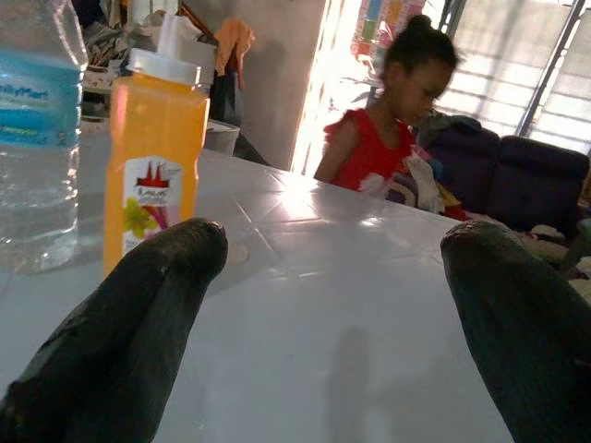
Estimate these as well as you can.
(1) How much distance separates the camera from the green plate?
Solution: not visible
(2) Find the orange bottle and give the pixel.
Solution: <152, 171>
